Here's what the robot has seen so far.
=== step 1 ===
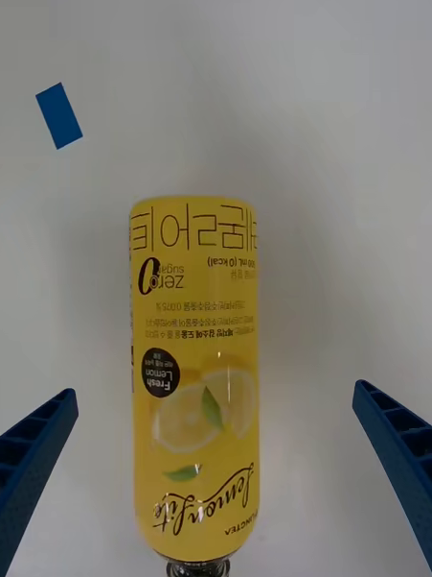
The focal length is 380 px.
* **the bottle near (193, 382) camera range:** 16.1cm
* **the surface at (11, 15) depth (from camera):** 23.5cm
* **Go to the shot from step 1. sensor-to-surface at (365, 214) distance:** 21.3cm
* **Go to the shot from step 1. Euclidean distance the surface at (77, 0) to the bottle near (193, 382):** 24.1cm
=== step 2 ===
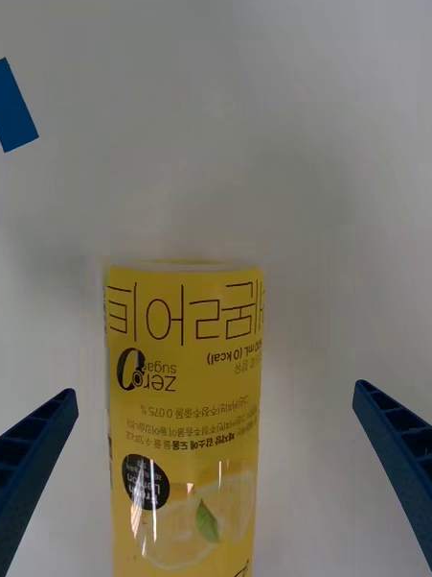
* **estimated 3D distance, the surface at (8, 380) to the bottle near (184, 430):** 12.0cm
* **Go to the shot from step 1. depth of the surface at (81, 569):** 23.2cm
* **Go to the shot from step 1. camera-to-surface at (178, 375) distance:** 16.1cm
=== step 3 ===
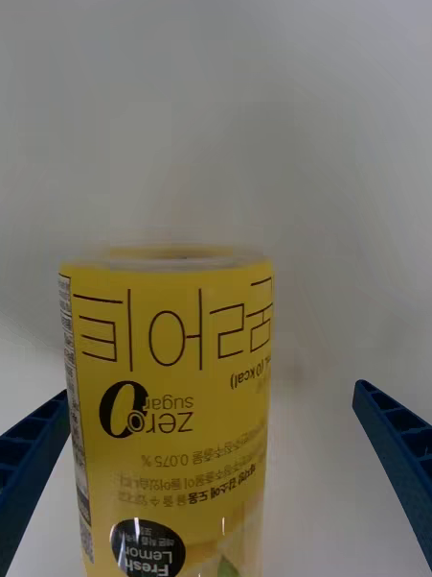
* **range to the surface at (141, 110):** 13.6cm
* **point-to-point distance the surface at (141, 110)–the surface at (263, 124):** 4.4cm
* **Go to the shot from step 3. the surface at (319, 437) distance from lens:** 16.0cm
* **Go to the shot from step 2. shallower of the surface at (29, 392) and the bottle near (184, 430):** The bottle near (184, 430)
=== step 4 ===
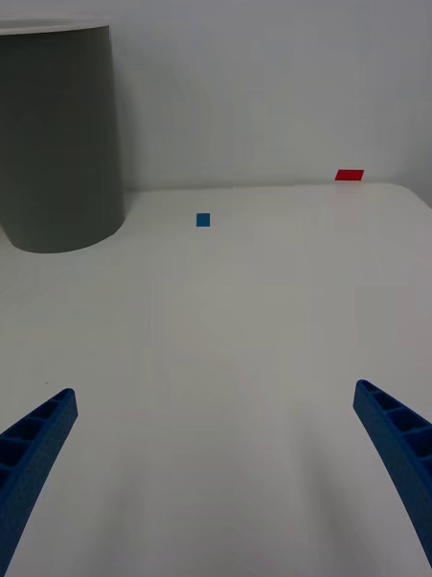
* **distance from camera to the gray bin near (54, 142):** 37.8cm
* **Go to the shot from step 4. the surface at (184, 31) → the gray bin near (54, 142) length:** 23.4cm
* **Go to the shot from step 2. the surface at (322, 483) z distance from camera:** 19.8cm
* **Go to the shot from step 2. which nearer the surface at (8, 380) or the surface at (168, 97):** The surface at (168, 97)
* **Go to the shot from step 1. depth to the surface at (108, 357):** 23.0cm
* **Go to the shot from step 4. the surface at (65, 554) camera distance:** 21.3cm
